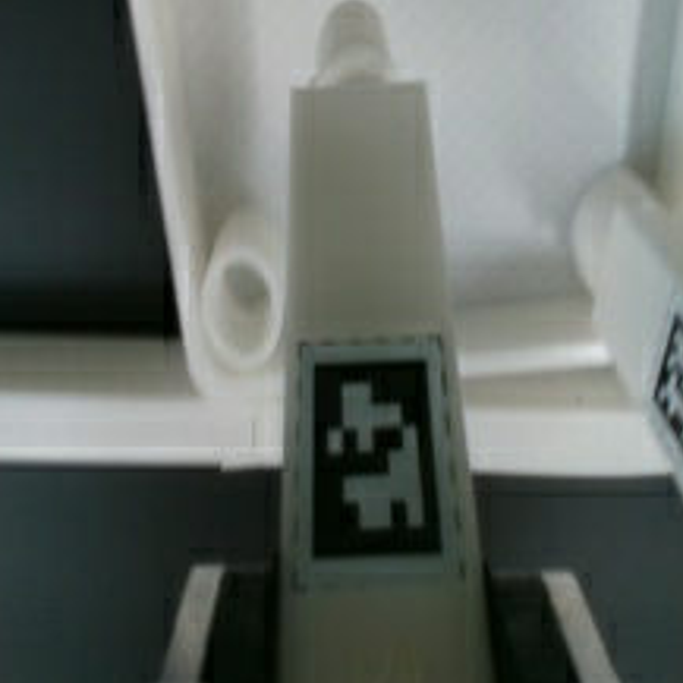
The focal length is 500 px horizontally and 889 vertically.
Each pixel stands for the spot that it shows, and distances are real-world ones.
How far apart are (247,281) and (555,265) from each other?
143 millimetres

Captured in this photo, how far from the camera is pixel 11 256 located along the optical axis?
22.9cm

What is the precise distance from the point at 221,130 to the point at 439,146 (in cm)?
9.3

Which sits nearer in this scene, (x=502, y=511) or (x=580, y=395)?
(x=580, y=395)

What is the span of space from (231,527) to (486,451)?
141mm

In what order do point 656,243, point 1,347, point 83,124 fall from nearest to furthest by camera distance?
1. point 656,243
2. point 83,124
3. point 1,347

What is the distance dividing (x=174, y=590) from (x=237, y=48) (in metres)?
0.181

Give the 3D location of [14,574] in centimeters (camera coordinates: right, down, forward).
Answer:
(-18.7, 7.5, 28.6)

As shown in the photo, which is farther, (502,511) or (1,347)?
(502,511)

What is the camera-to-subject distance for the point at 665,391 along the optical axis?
164 mm

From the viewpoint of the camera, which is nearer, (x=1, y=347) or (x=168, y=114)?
(x=168, y=114)

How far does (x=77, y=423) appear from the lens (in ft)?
0.724

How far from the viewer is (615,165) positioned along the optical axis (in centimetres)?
21.8

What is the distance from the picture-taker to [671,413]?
0.160m

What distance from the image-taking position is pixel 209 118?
0.686 feet

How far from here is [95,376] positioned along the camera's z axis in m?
0.227

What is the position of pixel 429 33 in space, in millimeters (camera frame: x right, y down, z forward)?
(36, -70, 202)

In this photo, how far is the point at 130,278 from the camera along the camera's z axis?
0.766 ft

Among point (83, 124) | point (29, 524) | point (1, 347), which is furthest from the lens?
point (29, 524)

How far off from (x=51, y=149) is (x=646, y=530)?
32.4cm

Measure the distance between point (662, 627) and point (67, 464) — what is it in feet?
1.151

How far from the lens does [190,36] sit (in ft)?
0.654

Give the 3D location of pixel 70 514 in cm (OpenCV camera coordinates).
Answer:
(-14.8, 5.3, 27.5)
